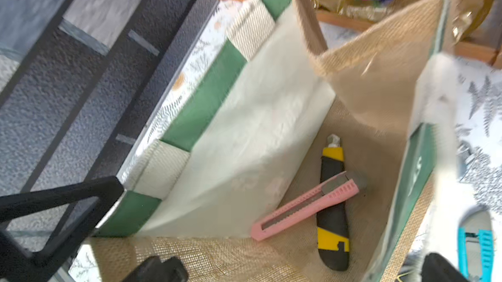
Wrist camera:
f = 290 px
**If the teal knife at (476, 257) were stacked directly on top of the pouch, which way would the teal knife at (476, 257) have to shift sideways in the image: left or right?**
Left

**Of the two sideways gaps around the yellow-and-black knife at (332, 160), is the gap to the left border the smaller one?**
No

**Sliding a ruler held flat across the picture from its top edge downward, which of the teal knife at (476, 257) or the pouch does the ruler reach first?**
The pouch

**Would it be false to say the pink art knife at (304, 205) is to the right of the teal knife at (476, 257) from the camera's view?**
Yes

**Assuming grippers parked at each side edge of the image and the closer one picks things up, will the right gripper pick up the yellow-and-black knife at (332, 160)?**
Yes

